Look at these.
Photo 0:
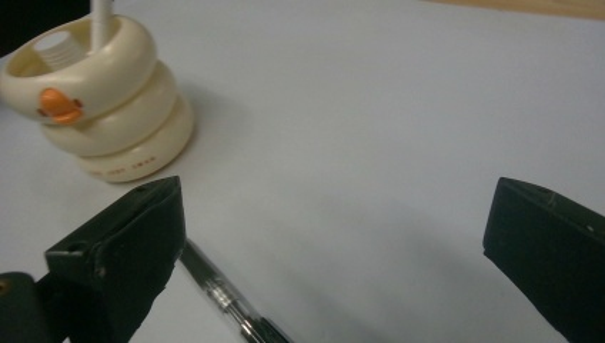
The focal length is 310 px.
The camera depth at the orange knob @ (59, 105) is 185 mm.
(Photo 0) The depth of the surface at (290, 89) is 298 mm.
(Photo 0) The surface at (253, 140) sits 261 mm from the camera.
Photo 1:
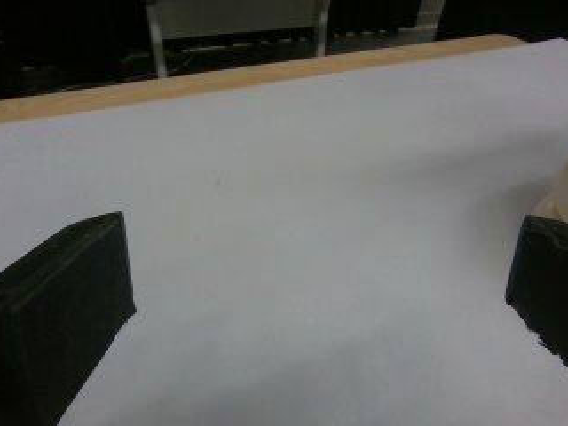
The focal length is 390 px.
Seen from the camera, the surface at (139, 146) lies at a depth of 319 mm.
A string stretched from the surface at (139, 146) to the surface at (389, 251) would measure 217 mm.
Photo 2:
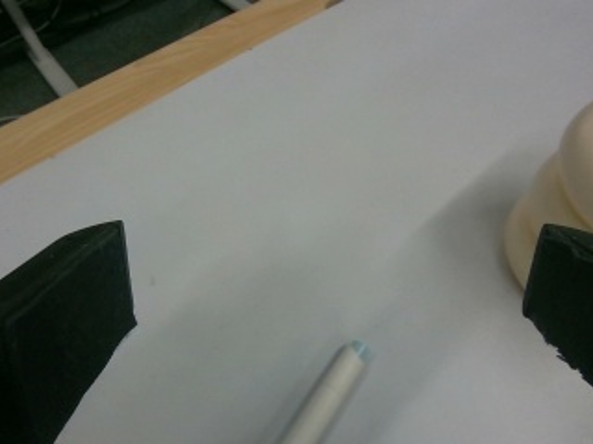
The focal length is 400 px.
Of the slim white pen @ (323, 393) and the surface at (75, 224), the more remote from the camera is the surface at (75, 224).
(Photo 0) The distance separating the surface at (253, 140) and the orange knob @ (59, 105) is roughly 131 mm.
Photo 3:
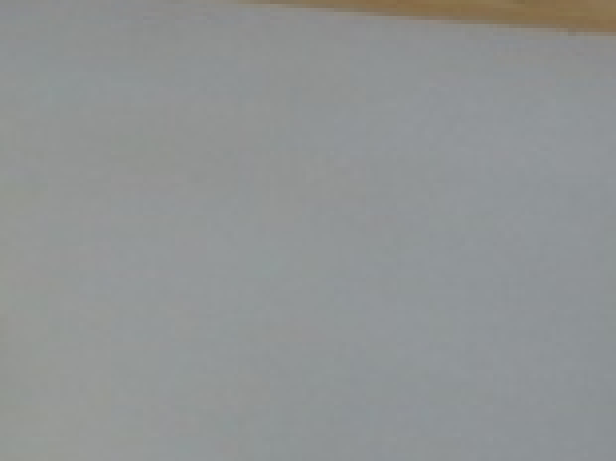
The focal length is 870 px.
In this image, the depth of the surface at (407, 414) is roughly 224 mm.
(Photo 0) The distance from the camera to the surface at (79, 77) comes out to 184 mm.
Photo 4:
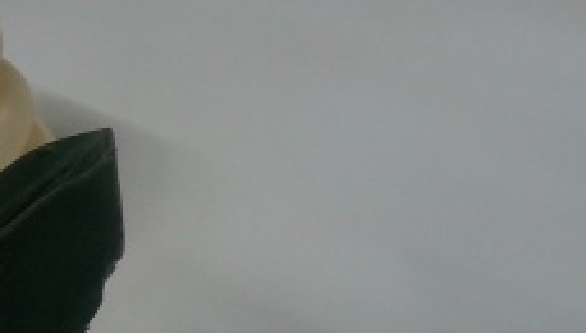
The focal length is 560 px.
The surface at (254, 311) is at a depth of 212 mm.
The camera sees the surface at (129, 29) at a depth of 375 mm.
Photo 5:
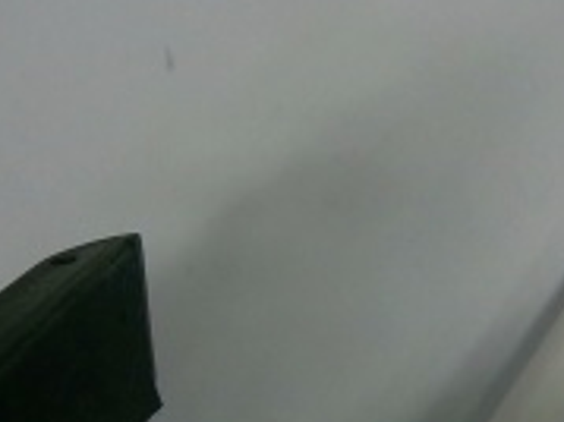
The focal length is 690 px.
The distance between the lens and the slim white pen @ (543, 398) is 131 mm.
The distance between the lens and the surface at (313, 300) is 155 mm.
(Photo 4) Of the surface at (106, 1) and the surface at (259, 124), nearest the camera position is the surface at (259, 124).
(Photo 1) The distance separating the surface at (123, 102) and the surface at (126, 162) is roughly 143 mm.
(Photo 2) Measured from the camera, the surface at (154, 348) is 221 mm away.
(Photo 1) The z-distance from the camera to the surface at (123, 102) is 411 mm.
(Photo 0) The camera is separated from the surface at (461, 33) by 307 mm.
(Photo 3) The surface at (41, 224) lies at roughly 293 mm from the camera.
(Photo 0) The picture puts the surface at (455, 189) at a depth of 200 mm.
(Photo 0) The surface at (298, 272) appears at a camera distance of 184 mm.
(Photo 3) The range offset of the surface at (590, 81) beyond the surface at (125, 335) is 108 mm.
